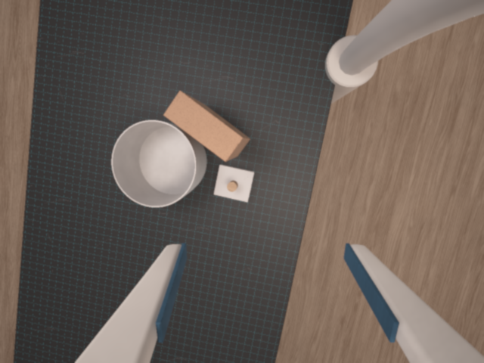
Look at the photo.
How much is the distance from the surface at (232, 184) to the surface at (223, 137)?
151 millimetres.
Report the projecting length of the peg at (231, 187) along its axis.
25 millimetres.
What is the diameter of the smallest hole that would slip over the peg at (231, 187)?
19 millimetres.
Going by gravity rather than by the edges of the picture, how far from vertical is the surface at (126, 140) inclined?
1 deg.
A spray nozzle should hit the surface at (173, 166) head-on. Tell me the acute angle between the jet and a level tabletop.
90 deg.
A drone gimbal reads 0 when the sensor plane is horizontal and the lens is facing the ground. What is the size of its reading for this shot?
9 deg.
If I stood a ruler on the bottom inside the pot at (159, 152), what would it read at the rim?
101 millimetres.
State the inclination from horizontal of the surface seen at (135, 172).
87 deg.
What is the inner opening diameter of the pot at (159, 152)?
145 millimetres.
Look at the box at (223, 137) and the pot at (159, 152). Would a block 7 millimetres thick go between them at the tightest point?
Yes.
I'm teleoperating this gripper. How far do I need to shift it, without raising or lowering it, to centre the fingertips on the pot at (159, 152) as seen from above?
197 millimetres.
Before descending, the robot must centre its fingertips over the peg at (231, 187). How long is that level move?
82 millimetres.
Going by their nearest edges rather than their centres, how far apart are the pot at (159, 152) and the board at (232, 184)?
27 millimetres.
